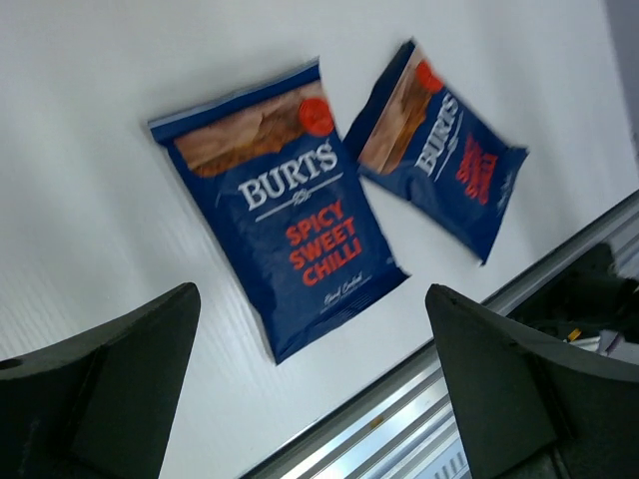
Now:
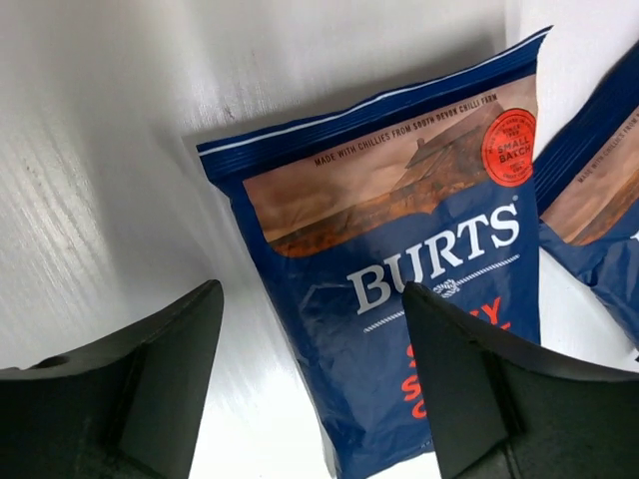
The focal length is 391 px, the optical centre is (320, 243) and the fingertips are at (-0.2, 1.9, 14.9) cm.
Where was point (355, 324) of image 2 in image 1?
[249, 217]
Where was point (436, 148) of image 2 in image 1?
[273, 118]
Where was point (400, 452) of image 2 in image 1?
[307, 314]
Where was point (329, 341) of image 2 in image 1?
[236, 226]
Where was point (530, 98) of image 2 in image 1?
[320, 92]
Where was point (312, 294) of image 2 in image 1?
[219, 198]
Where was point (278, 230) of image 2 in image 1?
[194, 163]
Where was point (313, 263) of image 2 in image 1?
[217, 180]
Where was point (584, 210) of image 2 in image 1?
[381, 151]
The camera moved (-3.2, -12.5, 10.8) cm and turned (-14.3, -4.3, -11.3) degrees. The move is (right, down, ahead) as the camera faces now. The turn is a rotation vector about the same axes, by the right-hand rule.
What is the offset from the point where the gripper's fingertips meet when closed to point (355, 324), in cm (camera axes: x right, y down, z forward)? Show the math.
Same point in image 1: (249, 217)
Lens distortion: small
Corrected for the turn = (249, 217) rotated by (14.3, 4.3, 11.3) degrees = (293, 105)
Parallax in y = 105 - 324 = -219 px
Pixels from centre = 105 - 243 = -138 px
Depth = (focal length · move down - pixels from centre · move ahead) / parallax = (391 · (-12.5) - (-138) · 10.8) / (-219) = (-4887.5 - (-1490.4)) / (-219) = -3397.1 / (-219) = 15.5 cm
Right of the camera = (x - centre x) · depth / focal length = (355 - 320) · 15.5 / 391 = 1.4 cm
Down from the camera = (y - centre y) · depth / focal length = (324 - 243) · 15.5 / 391 = 3.2 cm
Offset = (right, down, depth) - fingertips = (1.4, 3.2, 15.5) - (-0.2, 1.9, 14.9) = (1.6, 1.3, 0.6) cm
Between the fingers? maybe
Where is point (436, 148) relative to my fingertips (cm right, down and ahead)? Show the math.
Same point in image 1: (273, 118)
Lens distortion: small
Corrected for the turn = (273, 118) rotated by (14.3, 4.3, 11.3) degrees = (337, -5)
Parallax in y = -5 - 148 = -153 px
Pixels from centre = -5 - 243 = -248 px
Depth = (focal length · move down - pixels from centre · move ahead) / parallax = (391 · (-12.5) - (-248) · 10.8) / (-153) = (-4887.5 - (-2678.4)) / (-153) = -2209.1 / (-153) = 14.4 cm
Right of the camera = (x - centre x) · depth / focal length = (436 - 320) · 14.4 / 391 = 4.3 cm
Down from the camera = (y - centre y) · depth / focal length = (148 - 243) · 14.4 / 391 = -3.5 cm
Offset = (right, down, depth) - fingertips = (4.3, -3.5, 14.4) - (-0.2, 1.9, 14.9) = (4.5, -5.4, -0.5) cm
Between the fingers? no
